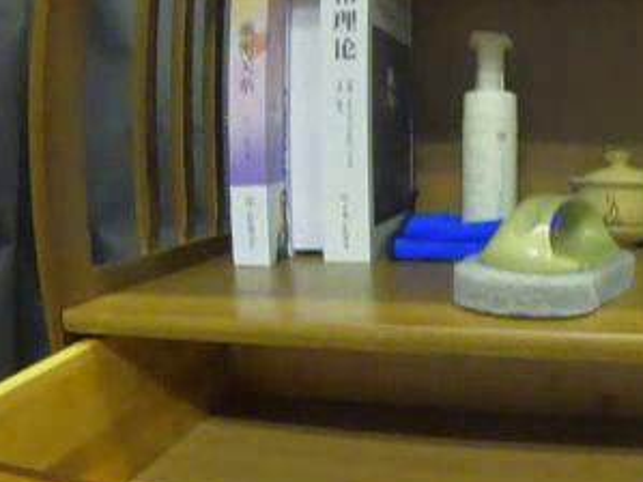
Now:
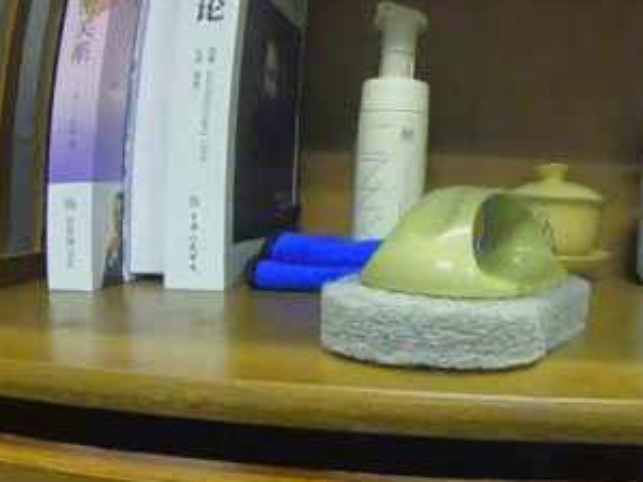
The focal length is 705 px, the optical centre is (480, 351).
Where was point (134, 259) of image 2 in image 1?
[297, 239]
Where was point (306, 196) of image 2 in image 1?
[422, 180]
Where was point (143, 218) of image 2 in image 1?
[303, 208]
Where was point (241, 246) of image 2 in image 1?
[381, 227]
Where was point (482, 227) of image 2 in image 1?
[557, 224]
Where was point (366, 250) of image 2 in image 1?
[477, 234]
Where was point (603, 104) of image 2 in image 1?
out of view
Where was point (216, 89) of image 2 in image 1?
[355, 112]
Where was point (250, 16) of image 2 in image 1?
[374, 50]
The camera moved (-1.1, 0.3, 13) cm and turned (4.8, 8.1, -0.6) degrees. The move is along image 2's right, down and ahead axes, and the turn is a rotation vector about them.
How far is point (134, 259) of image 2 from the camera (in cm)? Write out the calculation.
Same point in image 1: (297, 239)
Lens distortion: too large to triangulate
Estimated depth ≈ 35.6 cm
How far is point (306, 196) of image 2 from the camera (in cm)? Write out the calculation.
Same point in image 1: (422, 180)
Lens distortion: too large to triangulate
Estimated depth ≈ 49.9 cm
